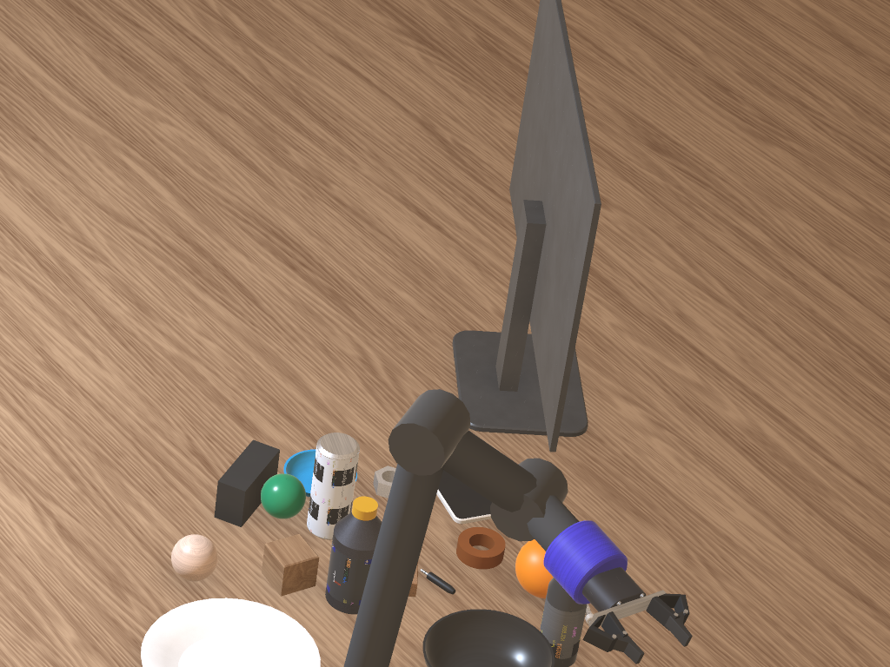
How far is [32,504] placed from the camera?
148.31 inches

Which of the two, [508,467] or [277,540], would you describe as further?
[277,540]

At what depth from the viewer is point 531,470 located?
127.67 inches

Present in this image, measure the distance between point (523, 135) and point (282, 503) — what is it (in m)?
0.699

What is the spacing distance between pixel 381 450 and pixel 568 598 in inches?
18.14

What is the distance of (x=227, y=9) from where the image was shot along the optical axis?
4.830m

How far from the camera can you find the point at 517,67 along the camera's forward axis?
479.6cm

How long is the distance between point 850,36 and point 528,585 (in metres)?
1.630

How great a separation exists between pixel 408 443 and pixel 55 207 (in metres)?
1.358

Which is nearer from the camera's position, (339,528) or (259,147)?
(339,528)

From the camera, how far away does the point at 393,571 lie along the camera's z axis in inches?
125.99

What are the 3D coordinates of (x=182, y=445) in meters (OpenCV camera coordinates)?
(-0.338, 0.143, 3.901)

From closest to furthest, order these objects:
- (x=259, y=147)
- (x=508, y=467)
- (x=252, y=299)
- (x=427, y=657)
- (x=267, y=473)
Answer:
(x=508, y=467)
(x=427, y=657)
(x=267, y=473)
(x=252, y=299)
(x=259, y=147)

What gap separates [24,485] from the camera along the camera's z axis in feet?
12.453

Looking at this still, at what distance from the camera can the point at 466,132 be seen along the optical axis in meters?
4.616

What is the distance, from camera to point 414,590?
370.6cm

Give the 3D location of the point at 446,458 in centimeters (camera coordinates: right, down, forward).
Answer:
(0.1, 12.7, 308.6)

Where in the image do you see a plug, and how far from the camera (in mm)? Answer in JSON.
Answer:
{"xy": [439, 582], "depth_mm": 3728}
